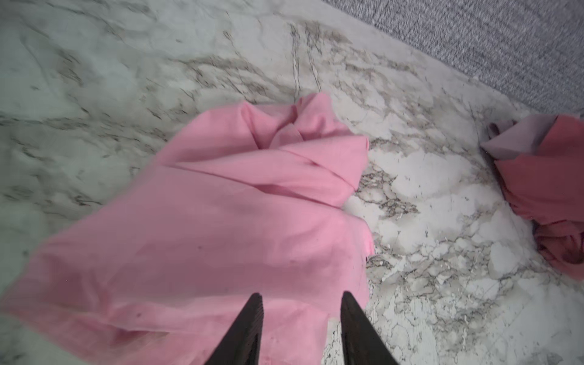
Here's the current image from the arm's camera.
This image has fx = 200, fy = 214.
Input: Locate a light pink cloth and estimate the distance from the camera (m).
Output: (236, 205), 0.153 meters
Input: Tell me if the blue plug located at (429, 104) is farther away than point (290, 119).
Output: I don't see a blue plug.
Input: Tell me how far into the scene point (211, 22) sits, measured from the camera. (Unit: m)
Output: It's about 0.259 meters away.
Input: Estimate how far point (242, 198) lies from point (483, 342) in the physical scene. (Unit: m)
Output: Roughly 0.354 meters in a straight line.
